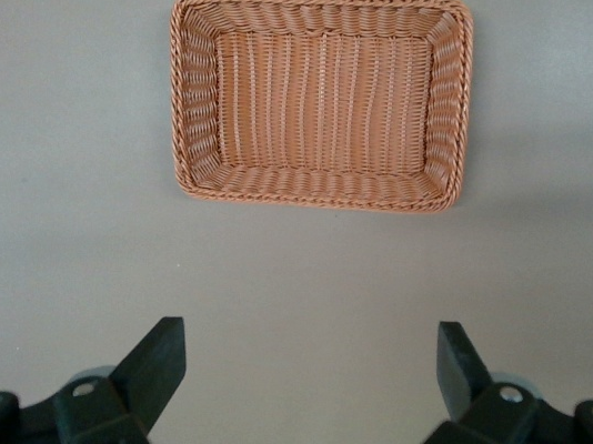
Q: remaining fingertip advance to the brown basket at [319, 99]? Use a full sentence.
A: The forward offset of the brown basket at [319, 99] from the gripper's fingertips along the approach axis is 15.8 in.
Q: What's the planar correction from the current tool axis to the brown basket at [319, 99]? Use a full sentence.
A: The sideways and vertical offset from the gripper's axis to the brown basket at [319, 99] is 0.6 in left and 5.3 in up.
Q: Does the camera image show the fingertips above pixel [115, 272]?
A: No.
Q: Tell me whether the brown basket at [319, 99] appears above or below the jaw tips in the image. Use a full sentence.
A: The brown basket at [319, 99] appears above the jaw tips in the image.
